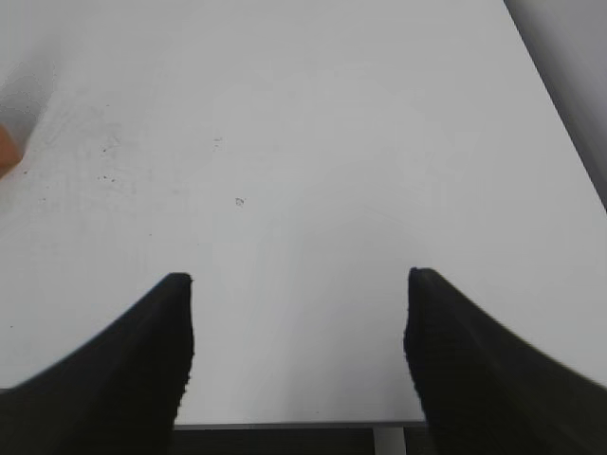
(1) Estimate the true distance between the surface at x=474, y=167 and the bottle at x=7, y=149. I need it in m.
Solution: 0.434
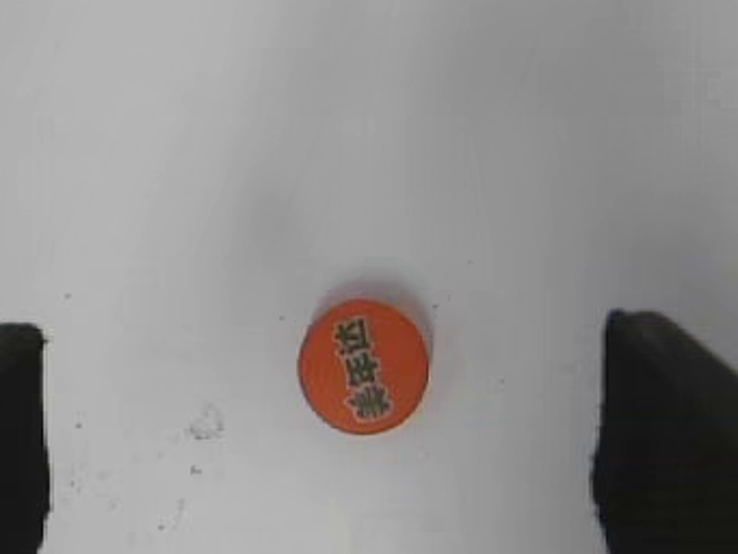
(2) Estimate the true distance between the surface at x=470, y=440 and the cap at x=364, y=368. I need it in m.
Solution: 0.031
